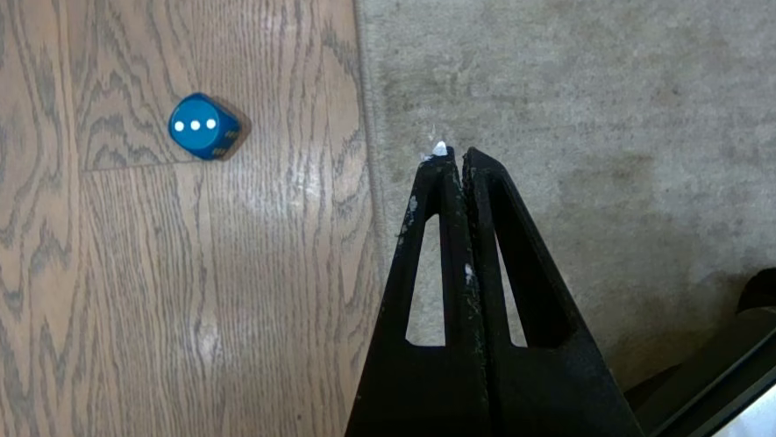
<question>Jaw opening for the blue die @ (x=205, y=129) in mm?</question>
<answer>Roughly 59mm</answer>
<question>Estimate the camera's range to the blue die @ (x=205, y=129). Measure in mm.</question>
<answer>Roughly 516mm</answer>
